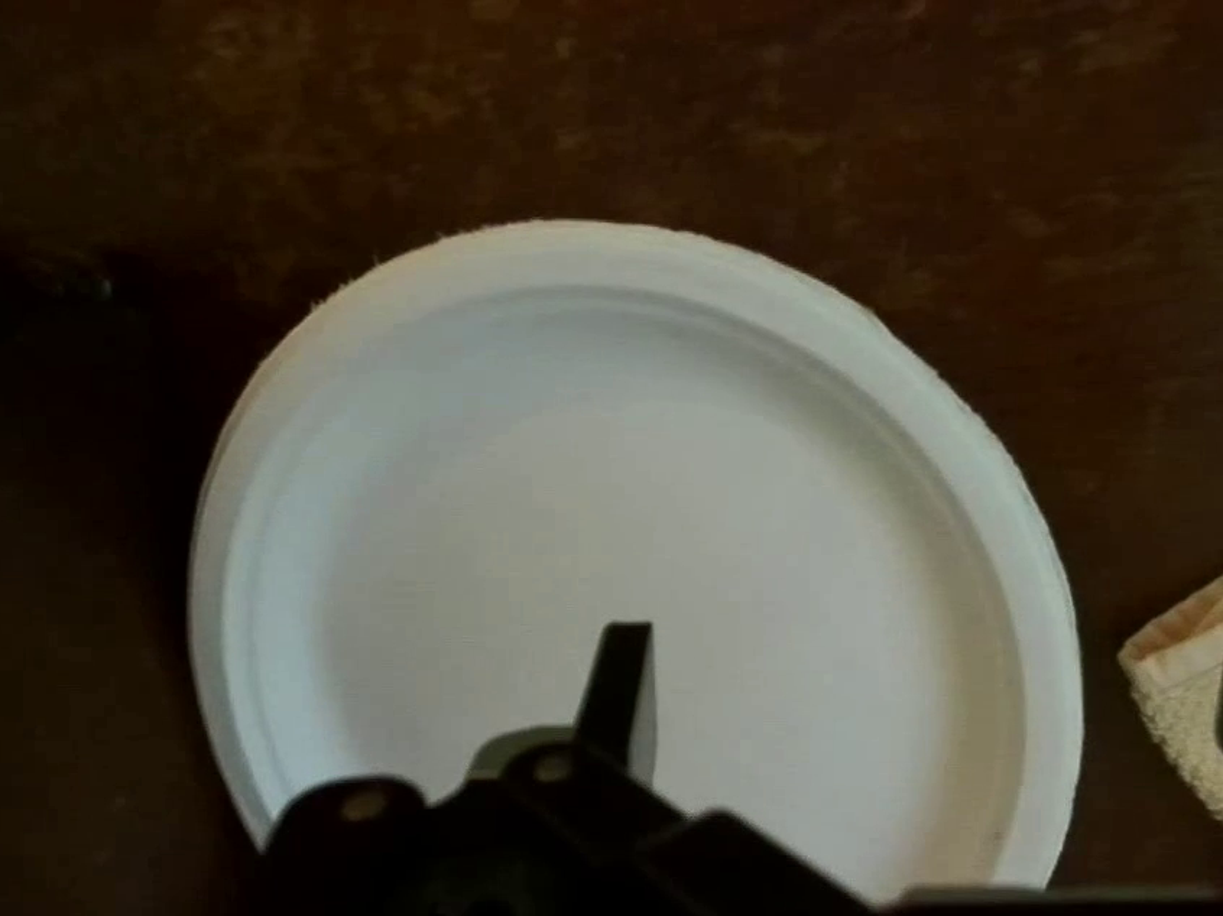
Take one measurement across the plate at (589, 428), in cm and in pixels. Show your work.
Actual size ≈ 24.1 cm
Edge pixels: (201, 505), (1068, 595)
Size in the image = √((1068 − 201)² + (595 − 505)²) = 872 px
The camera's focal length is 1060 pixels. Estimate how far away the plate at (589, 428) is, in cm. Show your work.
Distance = focal length × actual size ÷ size in the image = 1060 × 24.1 ÷ 872 = 29.3 cm
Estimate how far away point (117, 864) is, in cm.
29.6
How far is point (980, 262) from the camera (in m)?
0.268
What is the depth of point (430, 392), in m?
0.296
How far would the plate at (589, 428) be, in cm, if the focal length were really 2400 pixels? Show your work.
Distance = focal length × actual size ÷ size in the image = 2400 × 24.1 ÷ 872 = 66.3 cm
